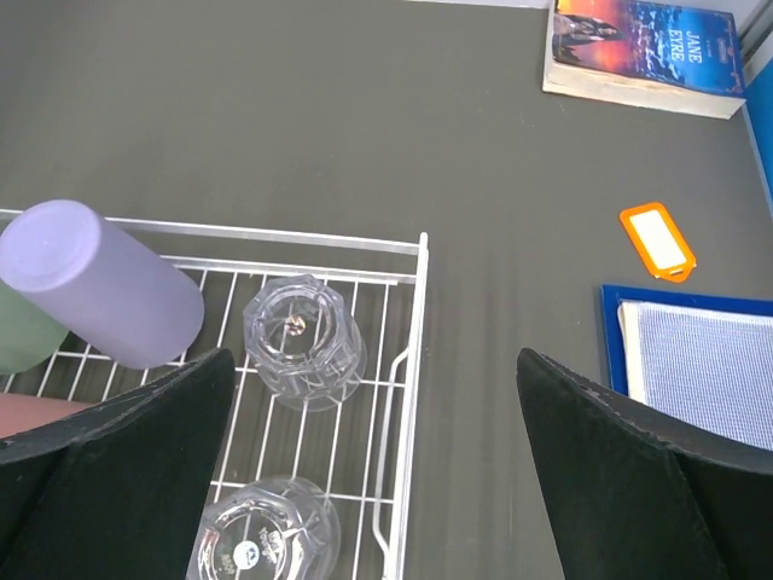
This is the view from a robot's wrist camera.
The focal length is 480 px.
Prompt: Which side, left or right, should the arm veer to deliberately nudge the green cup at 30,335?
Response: left

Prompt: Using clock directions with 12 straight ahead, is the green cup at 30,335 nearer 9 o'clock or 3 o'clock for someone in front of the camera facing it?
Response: 3 o'clock

